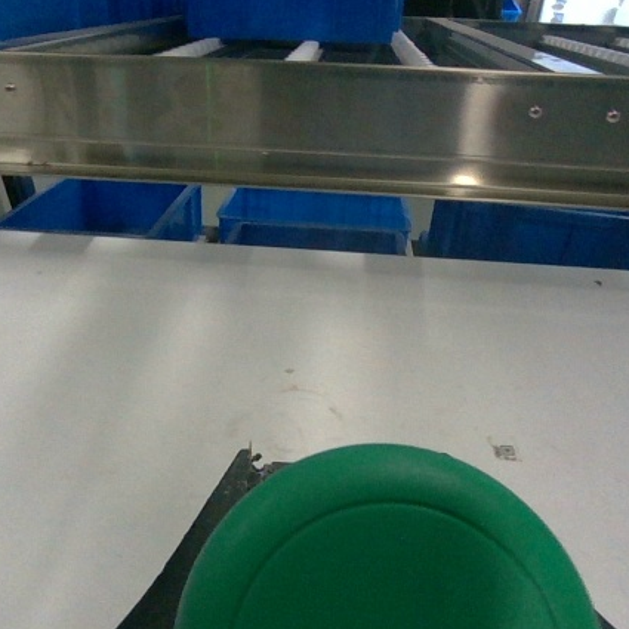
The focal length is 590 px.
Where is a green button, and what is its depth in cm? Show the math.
Location: (388, 569)
Edge pixels: (196, 561), (572, 561)
Size in the image = 572 − 196 = 376 px
Physical size ≈ 4.6 cm
Distance from the camera = focal length × physical size / size in the image = 590 × 4.6 / 376 = 7.2 cm
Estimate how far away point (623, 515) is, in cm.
35.0
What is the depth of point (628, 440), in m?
0.396
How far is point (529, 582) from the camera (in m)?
0.067
